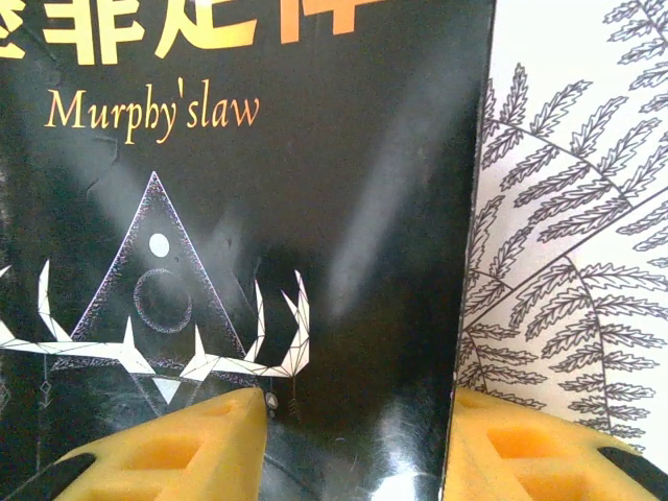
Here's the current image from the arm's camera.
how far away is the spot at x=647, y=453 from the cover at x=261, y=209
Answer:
approx. 8.8 centimeters
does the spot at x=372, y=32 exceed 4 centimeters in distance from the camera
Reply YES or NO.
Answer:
YES
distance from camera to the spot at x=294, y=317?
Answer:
approx. 8.6 centimeters
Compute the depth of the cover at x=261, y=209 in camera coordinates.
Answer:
approx. 8.4 centimeters
